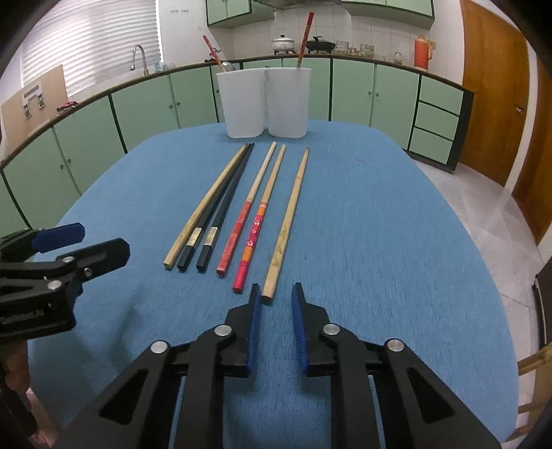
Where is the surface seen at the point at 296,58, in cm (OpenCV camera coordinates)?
(18.2, -155.5, 138.4)

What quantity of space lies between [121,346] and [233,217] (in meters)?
0.14

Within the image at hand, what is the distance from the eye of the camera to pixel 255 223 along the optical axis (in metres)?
0.17

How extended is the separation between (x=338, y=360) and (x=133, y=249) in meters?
0.18

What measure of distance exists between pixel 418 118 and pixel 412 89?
0.807 ft

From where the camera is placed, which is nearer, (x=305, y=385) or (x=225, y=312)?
(x=305, y=385)

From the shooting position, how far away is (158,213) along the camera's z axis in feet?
0.65

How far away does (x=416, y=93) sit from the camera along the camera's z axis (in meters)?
1.08

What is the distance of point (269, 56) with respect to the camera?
146.5cm

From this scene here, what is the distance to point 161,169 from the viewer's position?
0.28 m

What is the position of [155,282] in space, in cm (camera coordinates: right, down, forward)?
(-9.0, 3.5, 13.7)

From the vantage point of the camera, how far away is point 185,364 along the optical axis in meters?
0.06

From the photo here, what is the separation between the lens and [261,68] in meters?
0.25

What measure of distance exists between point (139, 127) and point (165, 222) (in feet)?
4.82

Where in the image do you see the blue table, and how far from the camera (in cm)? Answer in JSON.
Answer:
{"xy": [380, 242], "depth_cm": 15.6}

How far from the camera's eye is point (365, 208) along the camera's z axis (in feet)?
0.61

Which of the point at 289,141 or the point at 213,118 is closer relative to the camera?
the point at 289,141

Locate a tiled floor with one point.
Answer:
(500,207)

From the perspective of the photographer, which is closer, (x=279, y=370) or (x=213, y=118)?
(x=279, y=370)
